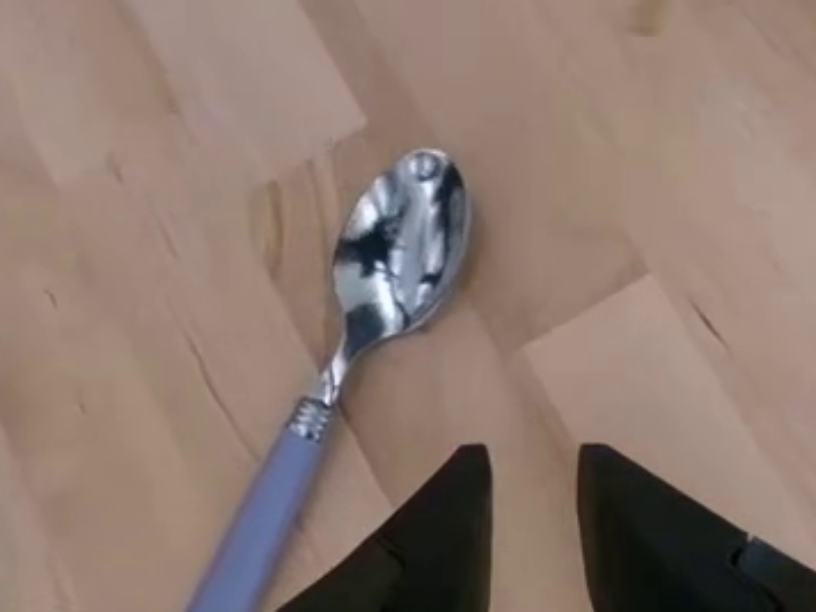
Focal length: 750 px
Q1. what move, relative to the hand itself, reaches the spoon
A: 1.1 inches to the right, 0.6 inches up, 3.7 inches forward B: 1.1 inches to the left, 0.6 inches up, 3.7 inches forward
A1. B

Q2. I'm the arm. In my wrist camera, how far is the handle above or below where I'm pointing?
A: 2.9 inches down B: 2.9 inches up
A2. A

Q3. How far to go forward till I'm level with the handle?
A: 5.1 inches B: 2.7 inches
A3. B

Q4. What lateral offset do the fingertips have to make up to be aligned with the handle?
A: 2.9 inches to the right B: 2.9 inches to the left
A4. B

